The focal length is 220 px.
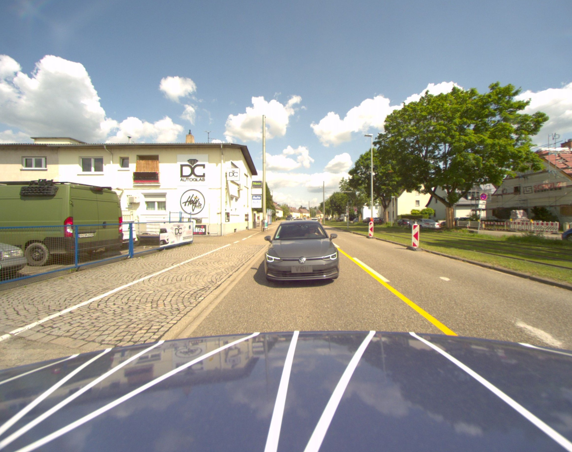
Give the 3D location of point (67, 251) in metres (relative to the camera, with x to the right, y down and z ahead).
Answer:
(-5.57, 0.65, 6.07)

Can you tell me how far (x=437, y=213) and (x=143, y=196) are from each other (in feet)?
166

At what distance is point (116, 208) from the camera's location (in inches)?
345

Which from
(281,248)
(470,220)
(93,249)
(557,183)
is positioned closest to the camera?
(281,248)

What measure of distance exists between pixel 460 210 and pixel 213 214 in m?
43.7

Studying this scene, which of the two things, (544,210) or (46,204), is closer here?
(46,204)

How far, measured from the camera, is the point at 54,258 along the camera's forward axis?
278 inches

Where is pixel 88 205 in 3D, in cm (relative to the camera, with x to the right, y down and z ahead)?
(-646, -70, 771)

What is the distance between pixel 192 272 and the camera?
22.7 ft

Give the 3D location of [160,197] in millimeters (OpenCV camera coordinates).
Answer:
(-10002, -2289, 18554)

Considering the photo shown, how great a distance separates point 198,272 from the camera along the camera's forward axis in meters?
6.99

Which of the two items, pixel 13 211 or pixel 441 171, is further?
pixel 441 171

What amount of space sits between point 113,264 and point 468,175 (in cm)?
2938

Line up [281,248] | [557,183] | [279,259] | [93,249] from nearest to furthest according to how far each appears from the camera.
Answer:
[279,259] → [281,248] → [93,249] → [557,183]

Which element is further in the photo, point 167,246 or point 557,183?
point 557,183

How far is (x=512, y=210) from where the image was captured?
27.2m

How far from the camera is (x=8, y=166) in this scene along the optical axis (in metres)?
19.0

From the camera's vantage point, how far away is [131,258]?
8.32 metres

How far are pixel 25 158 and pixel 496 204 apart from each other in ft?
175

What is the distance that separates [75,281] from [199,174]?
1329 centimetres

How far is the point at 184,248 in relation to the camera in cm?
1188

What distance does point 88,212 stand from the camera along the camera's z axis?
768cm

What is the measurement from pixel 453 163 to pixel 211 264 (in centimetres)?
2151
